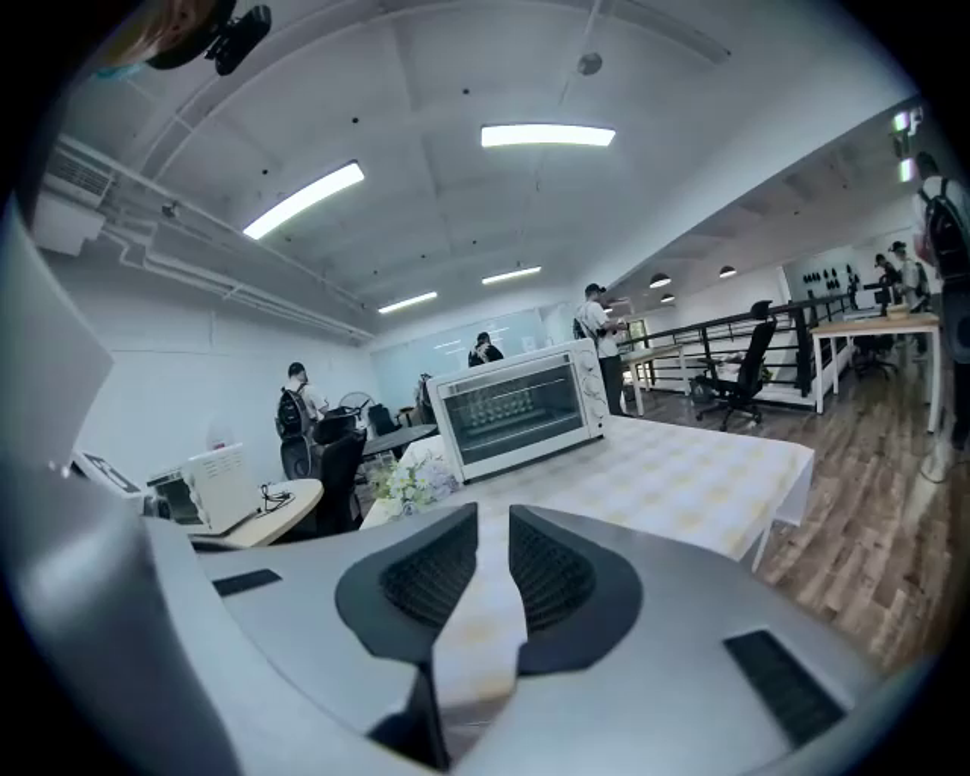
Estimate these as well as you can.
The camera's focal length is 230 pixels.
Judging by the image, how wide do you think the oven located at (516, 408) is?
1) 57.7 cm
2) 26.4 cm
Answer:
2)
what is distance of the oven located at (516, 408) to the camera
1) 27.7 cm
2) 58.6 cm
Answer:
2)
